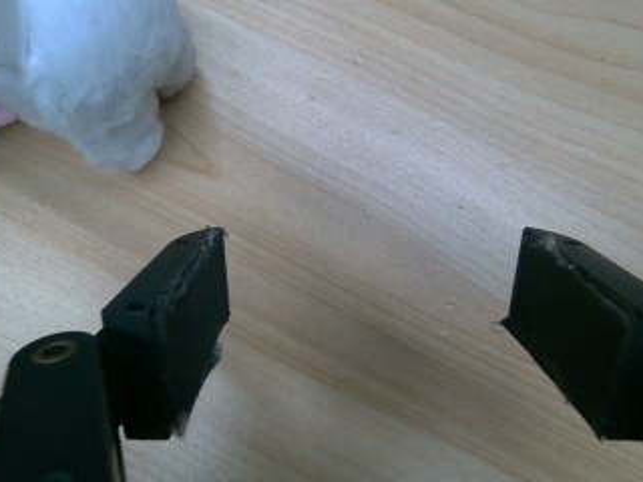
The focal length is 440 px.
- the spot at pixel (621, 282) vs the spot at pixel (344, 380) farther: The spot at pixel (344, 380).
- the spot at pixel (280, 179) vs the spot at pixel (39, 412) farther: The spot at pixel (280, 179).
- range to the spot at pixel (467, 25): 151 mm.
- Euclidean distance the spot at pixel (344, 380) to the spot at pixel (453, 420): 35 mm.
- direct distance the spot at pixel (467, 25)–the spot at pixel (280, 179): 86 mm.
- the spot at pixel (585, 103) z distance from camera: 149 mm.
- camera range to the spot at pixel (453, 420): 131 mm.
- the spot at pixel (621, 282) ↔ the spot at pixel (39, 412) distance: 88 mm.
